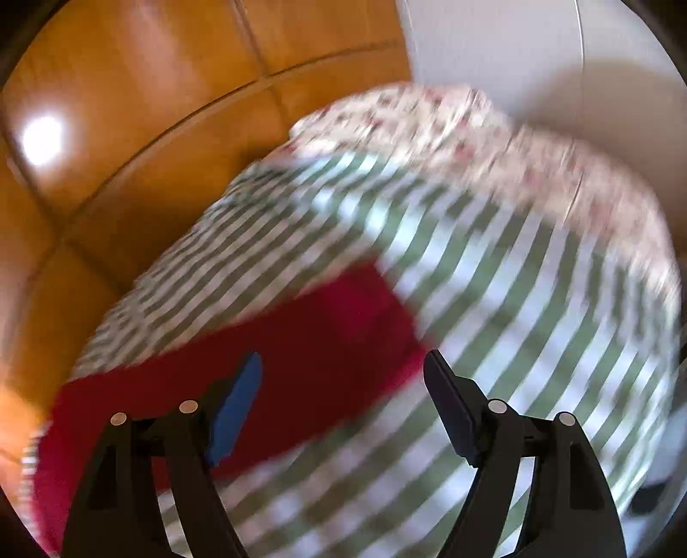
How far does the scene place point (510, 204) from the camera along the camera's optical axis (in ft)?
0.781

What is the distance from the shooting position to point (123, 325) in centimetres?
26.8

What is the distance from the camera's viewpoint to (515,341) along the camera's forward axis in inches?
6.22

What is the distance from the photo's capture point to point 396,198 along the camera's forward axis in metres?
0.252

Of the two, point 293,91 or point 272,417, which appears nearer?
point 272,417

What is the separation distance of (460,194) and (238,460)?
0.320 m

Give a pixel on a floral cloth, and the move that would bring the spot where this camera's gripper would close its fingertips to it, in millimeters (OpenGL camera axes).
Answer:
[430, 125], offset (128, 281, -197)

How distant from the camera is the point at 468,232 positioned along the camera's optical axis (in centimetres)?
21.5

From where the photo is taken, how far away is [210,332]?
0.229 m

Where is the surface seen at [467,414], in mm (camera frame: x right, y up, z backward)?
(39, -39, -70)

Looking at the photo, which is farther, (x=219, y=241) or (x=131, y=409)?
(x=219, y=241)

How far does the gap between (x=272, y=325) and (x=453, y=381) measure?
0.169m

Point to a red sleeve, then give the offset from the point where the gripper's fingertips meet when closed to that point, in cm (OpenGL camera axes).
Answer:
[309, 335], offset (-2.8, 0.0, -8.0)

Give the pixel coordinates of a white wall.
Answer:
[515,47]

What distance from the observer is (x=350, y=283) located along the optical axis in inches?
9.10

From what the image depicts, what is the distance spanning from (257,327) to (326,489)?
145mm

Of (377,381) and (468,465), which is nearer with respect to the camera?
(468,465)

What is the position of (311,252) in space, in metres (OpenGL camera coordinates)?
(-0.032, 0.037, -0.263)

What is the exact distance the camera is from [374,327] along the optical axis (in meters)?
0.201

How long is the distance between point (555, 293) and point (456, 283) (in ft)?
0.281
